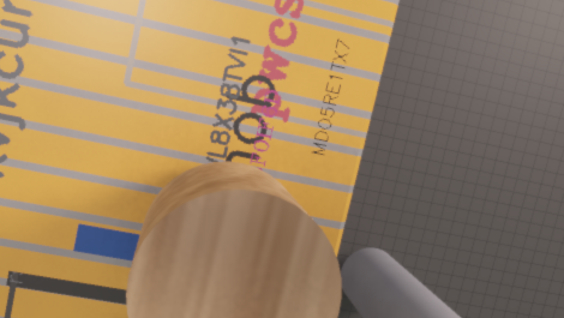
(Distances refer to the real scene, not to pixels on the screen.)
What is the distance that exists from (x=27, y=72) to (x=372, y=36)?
0.110 meters

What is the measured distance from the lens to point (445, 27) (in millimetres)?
828

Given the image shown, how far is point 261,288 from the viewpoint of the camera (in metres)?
0.142

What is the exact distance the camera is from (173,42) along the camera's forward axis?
0.570 ft

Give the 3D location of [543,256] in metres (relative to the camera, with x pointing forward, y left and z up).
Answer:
(0.911, -0.414, -0.154)

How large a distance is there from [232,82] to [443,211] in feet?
2.452

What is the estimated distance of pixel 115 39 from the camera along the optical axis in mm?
171

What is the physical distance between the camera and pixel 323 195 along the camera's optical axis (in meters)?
0.190

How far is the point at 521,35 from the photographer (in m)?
0.850

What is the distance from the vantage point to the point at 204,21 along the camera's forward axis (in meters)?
0.175

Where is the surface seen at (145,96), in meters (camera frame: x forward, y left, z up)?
(0.175, 0.043, 0.020)

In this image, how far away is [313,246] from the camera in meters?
0.143

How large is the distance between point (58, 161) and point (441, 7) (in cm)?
74.9

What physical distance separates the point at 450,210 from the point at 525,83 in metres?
0.222
